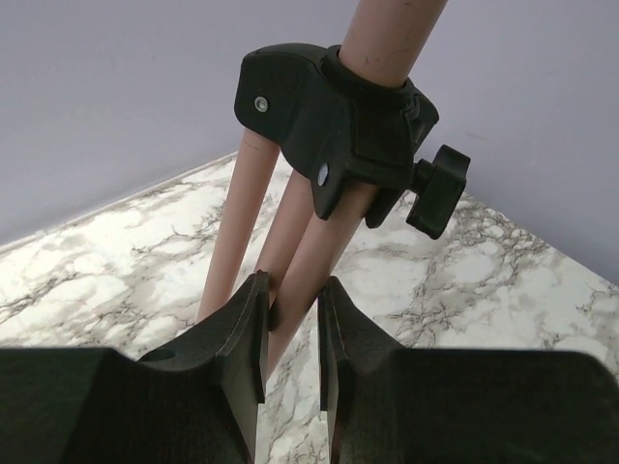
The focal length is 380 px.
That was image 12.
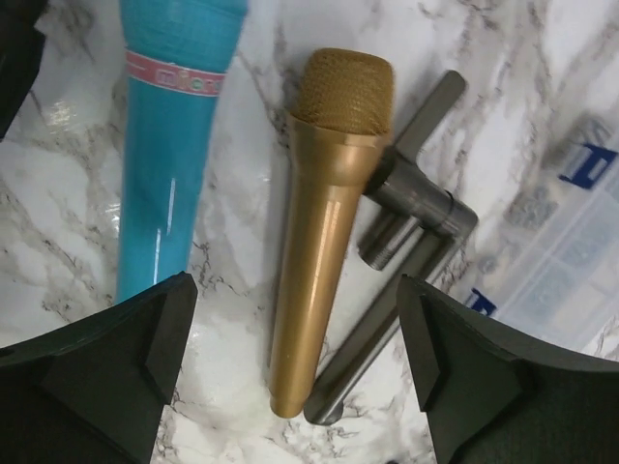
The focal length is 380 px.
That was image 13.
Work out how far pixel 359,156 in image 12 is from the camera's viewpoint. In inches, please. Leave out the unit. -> 3.9
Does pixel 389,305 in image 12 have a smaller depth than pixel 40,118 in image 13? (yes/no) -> no
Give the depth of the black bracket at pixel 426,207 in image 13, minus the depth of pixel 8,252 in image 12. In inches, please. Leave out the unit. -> -8.1
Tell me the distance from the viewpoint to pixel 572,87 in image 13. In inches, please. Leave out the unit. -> 9.6
